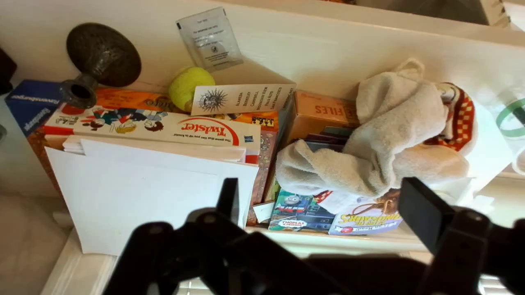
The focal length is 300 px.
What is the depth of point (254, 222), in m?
0.61
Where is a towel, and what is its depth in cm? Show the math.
Pixel: (385, 156)
Edges: (276, 176), (448, 113)
Apparent size = √((448 - 276)² + (176 - 113)²) = 183 px
Real size ≈ 24.1 cm
Distance = focal length × real size / apparent size = 300 × 24.1 / 183 = 39.5 cm
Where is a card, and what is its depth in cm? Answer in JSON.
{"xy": [245, 97], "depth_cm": 41.1}
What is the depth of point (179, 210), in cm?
44.3
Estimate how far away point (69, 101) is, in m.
0.35
